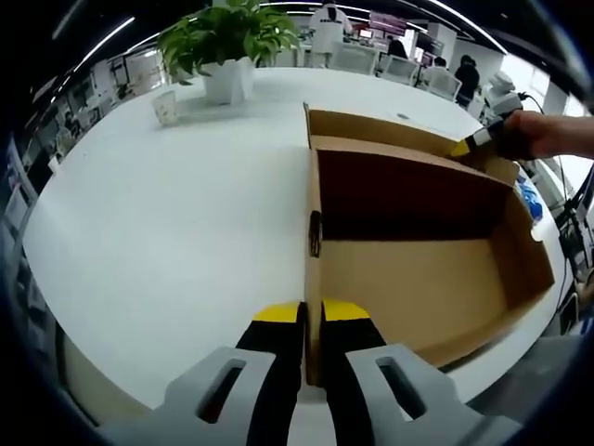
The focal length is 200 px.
(1) closest to cam between the spot at pixel column 239, row 141 and the spot at pixel column 343, row 174? Return JSON.
Solution: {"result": "spot at pixel column 343, row 174"}
(2) Is the spot at pixel column 300, row 172 more distant from the camera than 700 mm? Return JSON.
Solution: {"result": false}
(3) How far do you reckon the spot at pixel column 462, row 268 is from the spot at pixel column 316, row 199 (mm)? Return JSON.
Solution: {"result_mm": 207}
(4) What's the distance from my viewpoint to the spot at pixel column 462, row 268 (mm)? Return JSON.
Solution: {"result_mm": 176}
(5) Give the depth of the spot at pixel column 257, row 308 relative to the camera. Measure in mm. Return JSON.
Solution: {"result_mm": 156}
(6) How far back from the lens is the spot at pixel column 377, row 238 (mm)? Return JSON.
Solution: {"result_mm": 198}
(7) How far away does the spot at pixel column 316, row 199 sit from the point where this was shot (mm)? Return JSON.
Solution: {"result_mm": 117}
